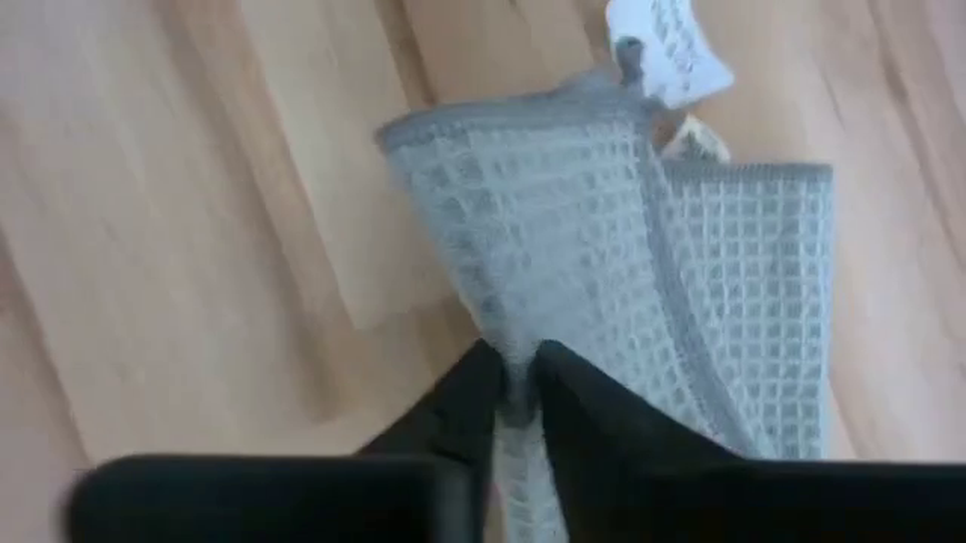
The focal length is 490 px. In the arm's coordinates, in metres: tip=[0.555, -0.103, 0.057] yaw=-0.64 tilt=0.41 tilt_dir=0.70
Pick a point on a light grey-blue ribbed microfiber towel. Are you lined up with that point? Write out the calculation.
Light grey-blue ribbed microfiber towel: pixel (606, 258)
Where the gripper would land: (530, 357)
Gap right in the picture ≈ 0.026 m
Gap up in the picture ≈ 0.024 m
Picture right, in the arm's axes = (cos(yaw), sin(yaw)) = (cos(-0.64), sin(-0.64)) = (0.802, -0.597)
Picture up, in the arm's axes = (-sin(yaw), cos(yaw)) = (0.597, 0.802)
Move = gap right · picture right + gap up · picture up = 0.026 · (0.802, -0.597) + 0.024 · (0.597, 0.802) = (0.035, 0.004) m
Goal = tip + move = (0.555, -0.103) + (0.035, 0.004) = (0.590, -0.099) m
Distance to move = √(0.035² + 0.004²) = 0.035 m
Lined up (within 0.02 m)? 0.035 ≥ 0.02, so no
